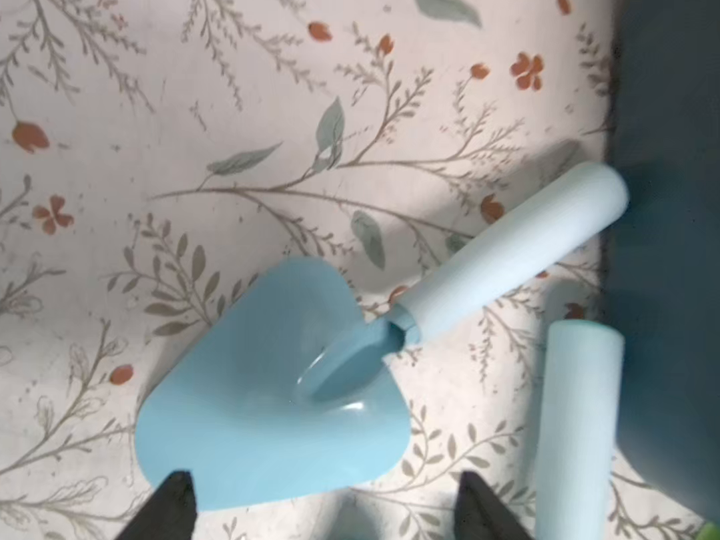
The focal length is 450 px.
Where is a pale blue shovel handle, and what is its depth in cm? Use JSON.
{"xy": [559, 218], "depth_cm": 16.3}
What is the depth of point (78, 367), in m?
0.151
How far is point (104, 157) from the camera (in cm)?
15.8
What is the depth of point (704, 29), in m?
0.153
